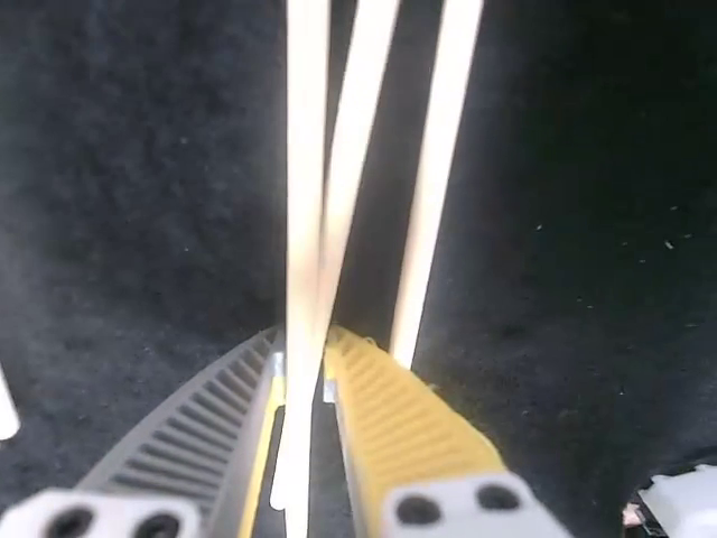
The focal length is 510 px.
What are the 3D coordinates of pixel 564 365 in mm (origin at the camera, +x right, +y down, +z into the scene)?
(59, 28, 138)

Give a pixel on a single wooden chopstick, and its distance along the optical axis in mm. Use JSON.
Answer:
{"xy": [304, 167], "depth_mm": 98}

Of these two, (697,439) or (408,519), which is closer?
(408,519)

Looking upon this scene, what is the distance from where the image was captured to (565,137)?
0.107 m

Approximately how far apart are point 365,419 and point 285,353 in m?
0.029

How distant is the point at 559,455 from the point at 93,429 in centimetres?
13.5

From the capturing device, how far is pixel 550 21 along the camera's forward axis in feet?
0.313

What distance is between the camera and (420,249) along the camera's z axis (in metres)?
0.115

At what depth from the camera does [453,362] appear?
133 millimetres

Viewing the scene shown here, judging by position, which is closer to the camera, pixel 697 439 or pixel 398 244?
pixel 398 244

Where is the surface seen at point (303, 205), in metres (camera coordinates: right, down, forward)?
(-0.009, -0.012, 0.102)

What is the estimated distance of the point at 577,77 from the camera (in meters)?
0.101

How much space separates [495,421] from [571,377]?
0.025 m

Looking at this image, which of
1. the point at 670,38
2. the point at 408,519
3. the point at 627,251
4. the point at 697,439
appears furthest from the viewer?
the point at 697,439

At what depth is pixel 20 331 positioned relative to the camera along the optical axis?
11.7 centimetres

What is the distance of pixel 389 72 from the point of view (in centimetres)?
9.7

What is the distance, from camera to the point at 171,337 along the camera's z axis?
0.120 m
